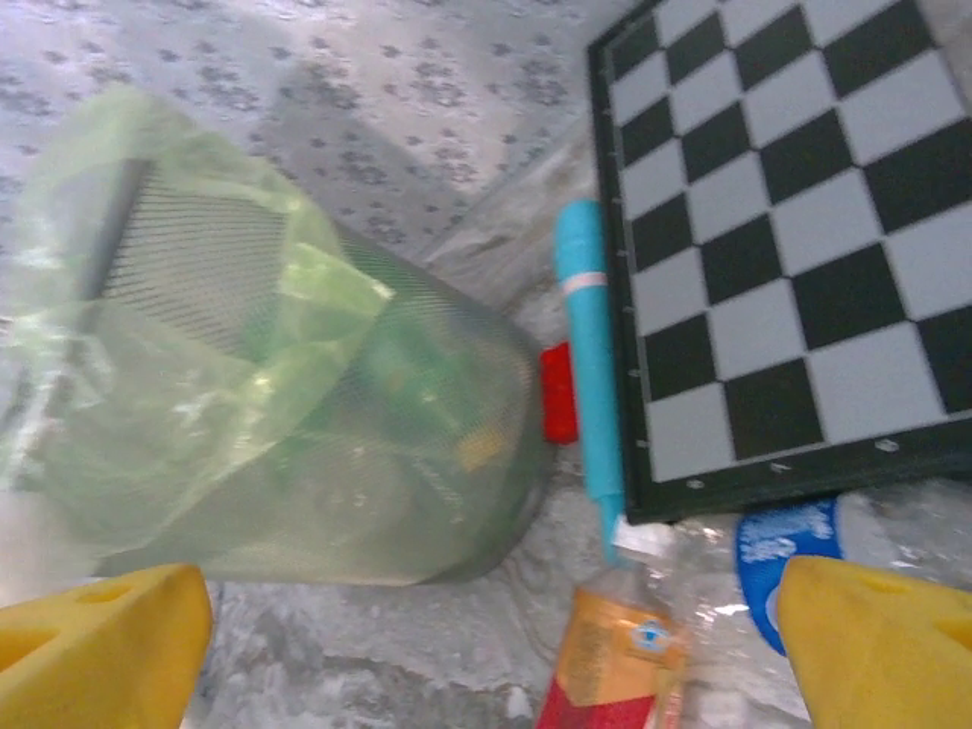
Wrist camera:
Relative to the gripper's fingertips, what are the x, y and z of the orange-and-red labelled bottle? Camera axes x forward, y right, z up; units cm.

(16.7, 5.9, -9.2)

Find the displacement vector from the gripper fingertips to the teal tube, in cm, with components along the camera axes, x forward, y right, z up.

(26.3, 5.7, 3.5)

